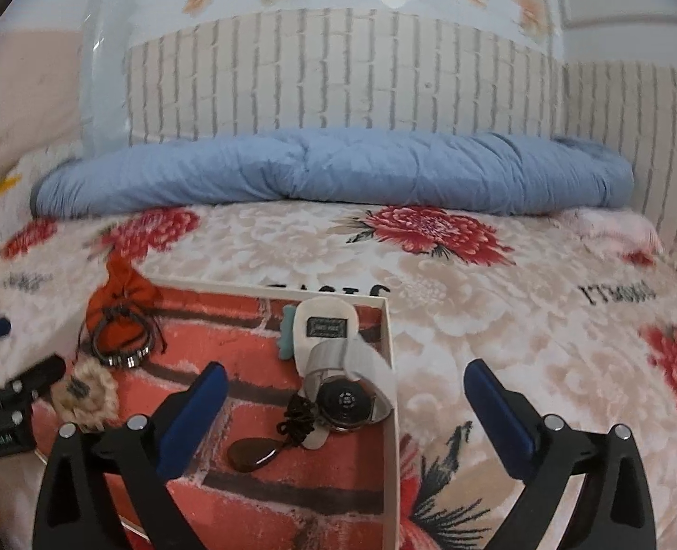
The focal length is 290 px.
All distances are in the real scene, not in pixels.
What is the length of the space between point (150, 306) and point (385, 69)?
3.287ft

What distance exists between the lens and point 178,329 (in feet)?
0.86

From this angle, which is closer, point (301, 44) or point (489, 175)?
point (489, 175)

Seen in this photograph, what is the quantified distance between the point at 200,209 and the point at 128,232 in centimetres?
18.0

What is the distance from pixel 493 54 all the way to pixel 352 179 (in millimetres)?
872

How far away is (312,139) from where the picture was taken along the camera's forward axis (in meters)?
0.65

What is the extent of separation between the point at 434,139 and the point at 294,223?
1.462 feet

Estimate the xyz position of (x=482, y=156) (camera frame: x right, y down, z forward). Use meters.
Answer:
(0.353, -0.295, 0.608)

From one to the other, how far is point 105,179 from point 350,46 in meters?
0.89

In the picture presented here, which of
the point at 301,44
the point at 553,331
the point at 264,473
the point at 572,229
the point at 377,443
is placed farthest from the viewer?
the point at 301,44

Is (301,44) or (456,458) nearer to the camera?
(456,458)

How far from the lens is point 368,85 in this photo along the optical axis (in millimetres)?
850

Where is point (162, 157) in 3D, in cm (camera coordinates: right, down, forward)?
(-46.2, -30.6, 61.0)

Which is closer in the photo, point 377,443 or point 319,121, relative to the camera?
point 377,443

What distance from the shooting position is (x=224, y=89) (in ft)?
2.73

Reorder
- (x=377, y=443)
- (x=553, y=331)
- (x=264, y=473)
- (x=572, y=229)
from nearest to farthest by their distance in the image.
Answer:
(x=264, y=473)
(x=377, y=443)
(x=553, y=331)
(x=572, y=229)

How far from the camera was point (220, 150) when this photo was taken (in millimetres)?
601

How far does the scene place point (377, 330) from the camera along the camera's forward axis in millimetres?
271

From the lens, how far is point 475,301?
30.4 cm

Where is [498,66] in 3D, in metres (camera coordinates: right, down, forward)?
(0.610, -0.807, 0.771)

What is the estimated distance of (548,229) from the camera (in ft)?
1.85

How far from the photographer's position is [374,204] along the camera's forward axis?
0.62 meters

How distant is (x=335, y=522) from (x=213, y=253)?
38.4 centimetres
